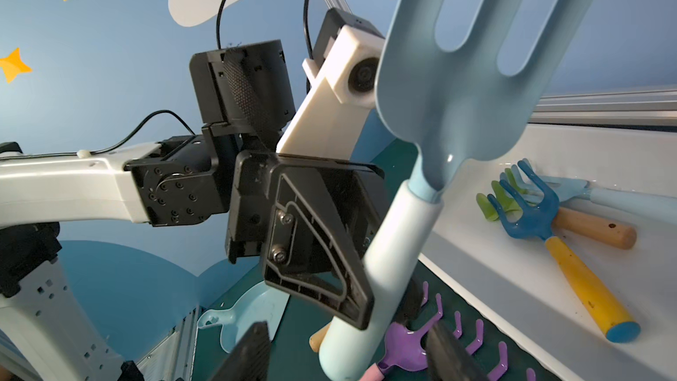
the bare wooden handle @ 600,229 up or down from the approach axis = down
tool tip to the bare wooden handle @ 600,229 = 355 mm
